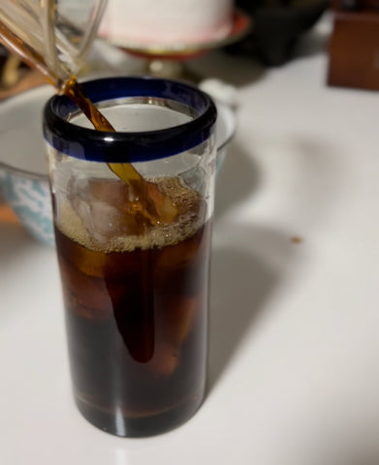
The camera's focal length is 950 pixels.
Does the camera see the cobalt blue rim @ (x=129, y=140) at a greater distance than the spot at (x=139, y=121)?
no
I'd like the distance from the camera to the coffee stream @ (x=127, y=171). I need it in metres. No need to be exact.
Approximately 0.40 m.
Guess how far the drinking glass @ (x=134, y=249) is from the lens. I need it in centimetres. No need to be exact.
The depth is 41 cm.
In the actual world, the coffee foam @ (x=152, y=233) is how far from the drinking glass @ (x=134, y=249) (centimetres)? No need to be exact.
It comes to 1 cm.
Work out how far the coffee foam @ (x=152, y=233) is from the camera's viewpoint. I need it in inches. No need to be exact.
Somewhere near 16 in.
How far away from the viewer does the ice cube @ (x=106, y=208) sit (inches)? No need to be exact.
Roughly 16 in from the viewpoint.
